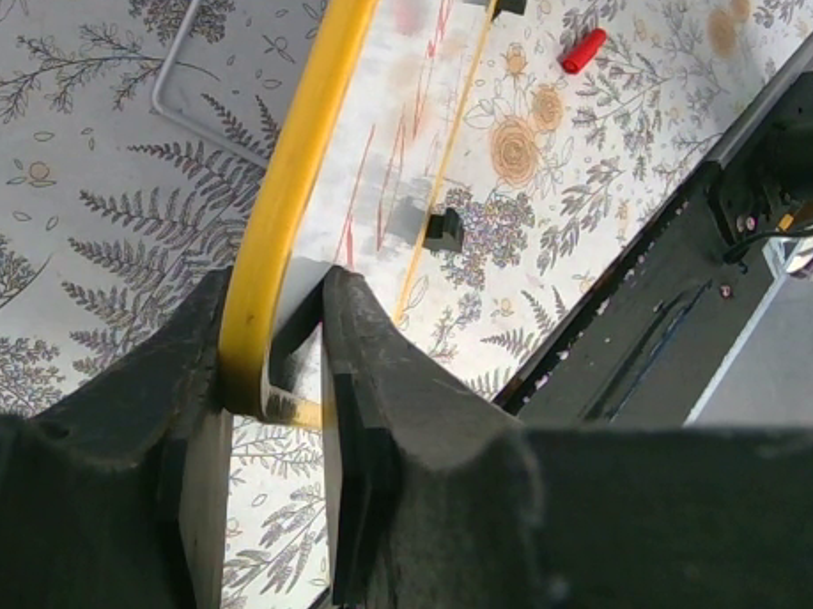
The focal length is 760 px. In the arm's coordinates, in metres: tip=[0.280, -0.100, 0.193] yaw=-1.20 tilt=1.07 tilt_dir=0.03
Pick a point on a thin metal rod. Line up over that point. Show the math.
Thin metal rod: pixel (160, 107)
Spot straight below the gripper: (52, 278)
Gap right in the image ≈ 0.043 m
Gap up in the image ≈ 0.075 m
Image right, in the arm's axes = (cos(yaw), sin(yaw)) = (cos(-1.20), sin(-1.20)) = (0.362, -0.932)
Image up, in the arm's axes = (-sin(yaw), cos(yaw)) = (0.932, 0.362)
Move = gap right × image right + gap up × image up = 0.043 × (0.362, -0.932) + 0.075 × (0.932, 0.362) = (0.085, -0.013) m
Target = tip + move = (0.280, -0.100) + (0.085, -0.013) = (0.365, -0.113) m
Length of the move = √(0.085² + (-0.013)²) = 0.086 m
Already lined up (within 0.02 m)? 0.086 ≥ 0.02, so no
